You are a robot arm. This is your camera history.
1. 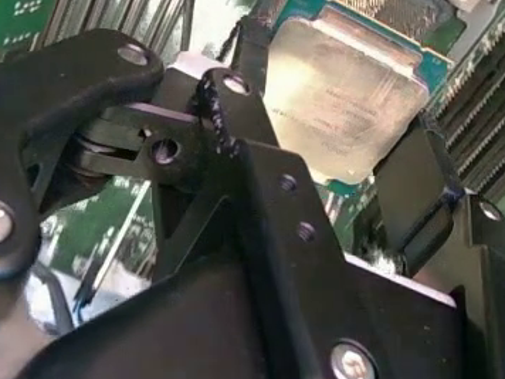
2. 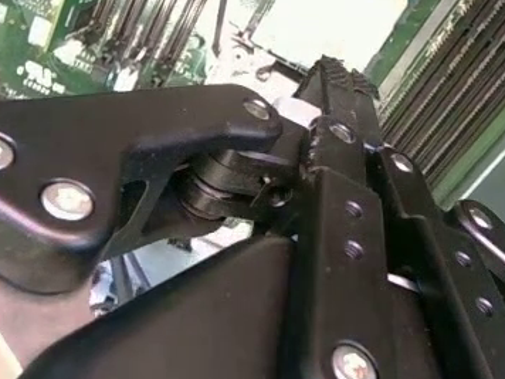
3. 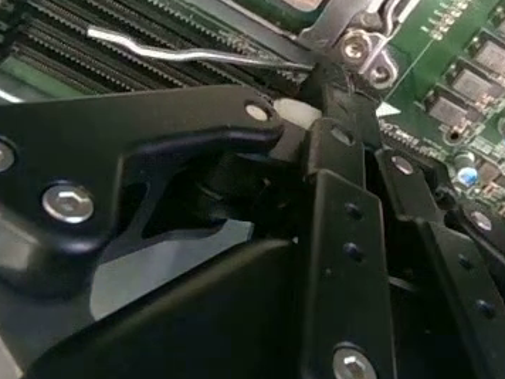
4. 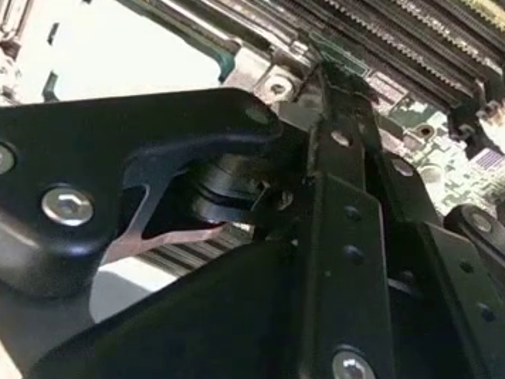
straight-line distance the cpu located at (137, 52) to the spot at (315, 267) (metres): 0.10
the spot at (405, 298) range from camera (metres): 0.09
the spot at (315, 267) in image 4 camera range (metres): 0.08
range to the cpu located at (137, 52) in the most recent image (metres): 0.15
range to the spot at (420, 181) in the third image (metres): 0.12
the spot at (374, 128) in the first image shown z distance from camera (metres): 0.14
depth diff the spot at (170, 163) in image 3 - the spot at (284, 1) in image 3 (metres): -0.05
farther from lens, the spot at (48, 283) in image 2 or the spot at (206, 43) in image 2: spot at (206, 43) in image 2
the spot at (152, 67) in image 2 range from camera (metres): 0.22
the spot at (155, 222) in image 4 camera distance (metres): 0.10
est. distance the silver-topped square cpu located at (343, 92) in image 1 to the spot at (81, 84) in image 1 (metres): 0.07
